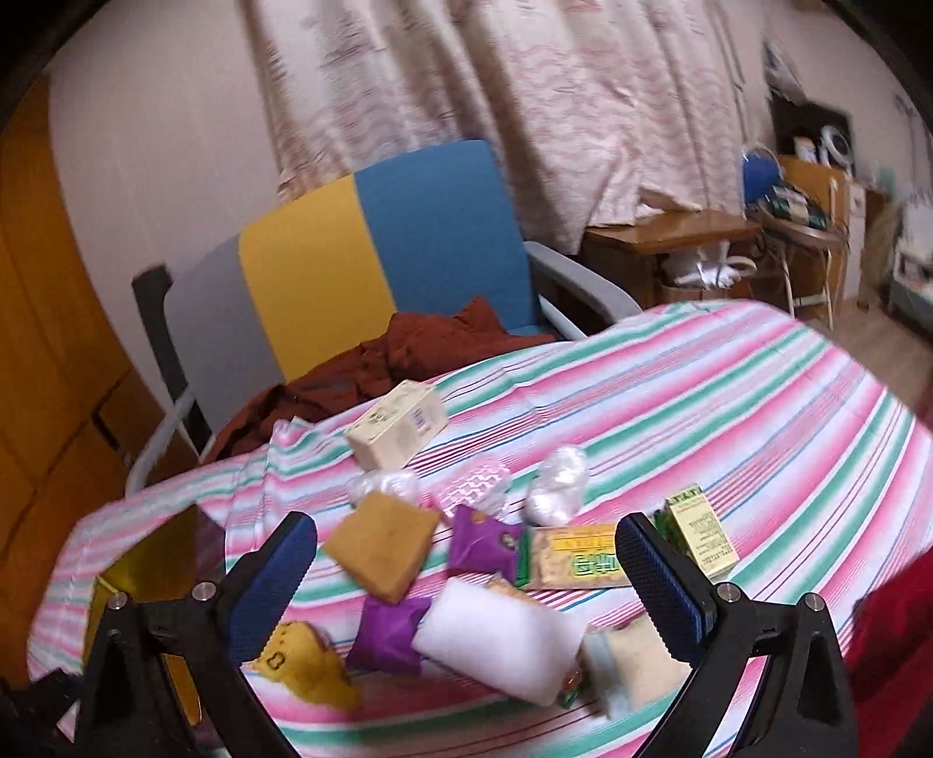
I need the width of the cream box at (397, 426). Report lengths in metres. The width of the cream box at (397, 426) is 0.069 metres.
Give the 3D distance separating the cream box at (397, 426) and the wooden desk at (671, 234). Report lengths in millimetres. The distance of the cream box at (397, 426) from the wooden desk at (671, 234) is about 830 millimetres.
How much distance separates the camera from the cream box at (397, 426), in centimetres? From where the picture was taken, the cream box at (397, 426) is about 35.5 centimetres away.
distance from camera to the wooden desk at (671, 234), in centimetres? From the viewpoint of this photo, the wooden desk at (671, 234) is 72.0 centimetres away.
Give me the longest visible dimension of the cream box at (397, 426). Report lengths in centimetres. The actual length of the cream box at (397, 426) is close to 11.6 centimetres.
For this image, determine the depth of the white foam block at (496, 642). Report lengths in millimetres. The white foam block at (496, 642) sits 181 millimetres from the camera.
